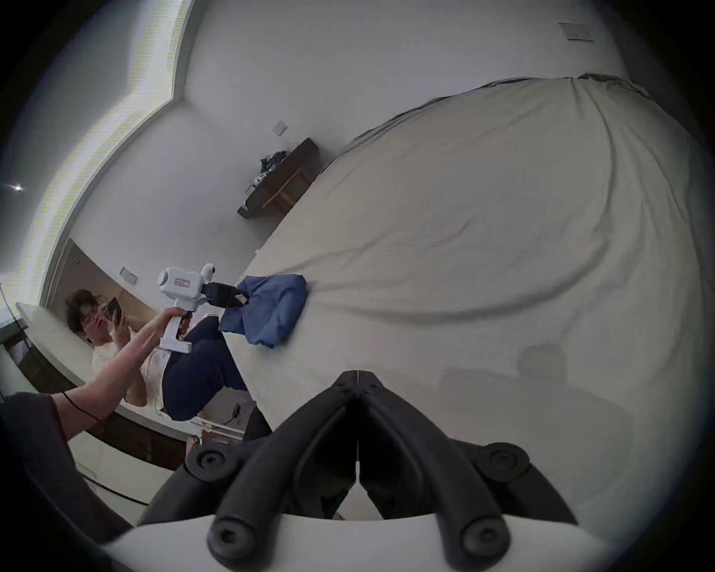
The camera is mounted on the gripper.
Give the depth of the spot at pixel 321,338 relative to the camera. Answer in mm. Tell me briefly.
The range from the camera to the spot at pixel 321,338 is 352 mm.

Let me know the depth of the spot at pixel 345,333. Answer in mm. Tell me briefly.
The depth of the spot at pixel 345,333 is 322 mm.

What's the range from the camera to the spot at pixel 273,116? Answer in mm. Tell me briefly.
Looking through the camera, the spot at pixel 273,116 is about 1320 mm away.

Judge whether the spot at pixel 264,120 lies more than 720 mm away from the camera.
yes

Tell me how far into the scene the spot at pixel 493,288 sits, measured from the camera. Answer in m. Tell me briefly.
Along the camera's viewing axis, the spot at pixel 493,288 is 0.210 m out.

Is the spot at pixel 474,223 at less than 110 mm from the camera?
no

